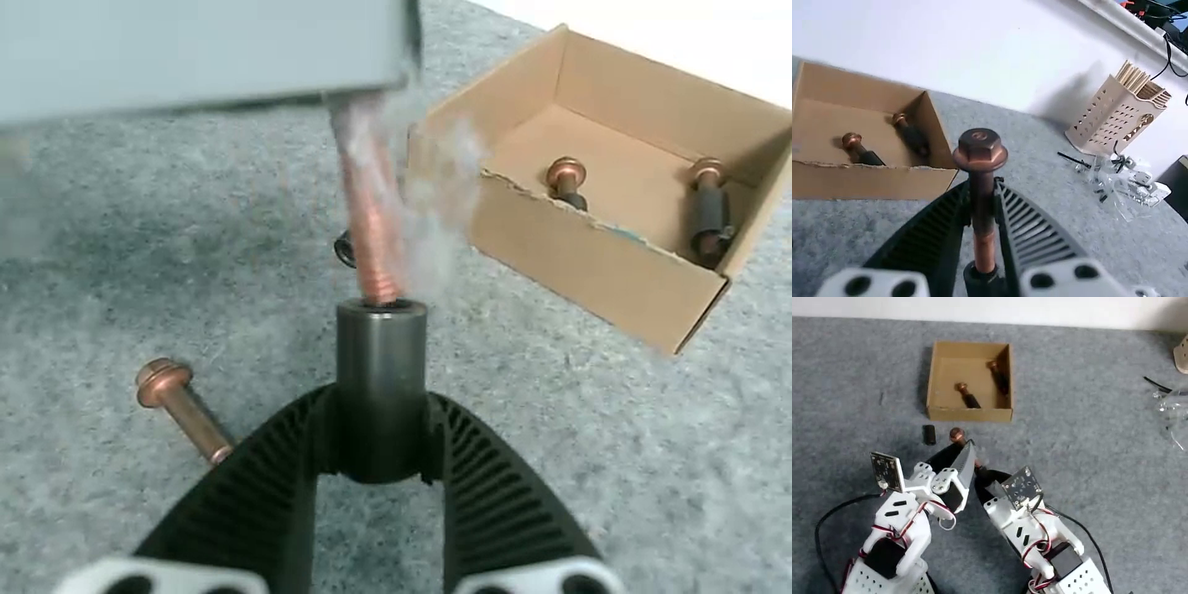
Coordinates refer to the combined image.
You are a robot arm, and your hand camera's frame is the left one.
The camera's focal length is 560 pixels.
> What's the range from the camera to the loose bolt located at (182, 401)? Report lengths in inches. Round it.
Roughly 8 inches
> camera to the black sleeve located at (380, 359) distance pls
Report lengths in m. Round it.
Roughly 0.11 meters
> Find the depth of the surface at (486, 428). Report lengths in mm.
Roughly 111 millimeters
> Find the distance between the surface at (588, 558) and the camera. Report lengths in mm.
Roughly 78 millimeters
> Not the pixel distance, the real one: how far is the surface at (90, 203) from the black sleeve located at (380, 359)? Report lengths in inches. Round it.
Roughly 10 inches
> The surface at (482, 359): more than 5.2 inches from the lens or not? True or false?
True
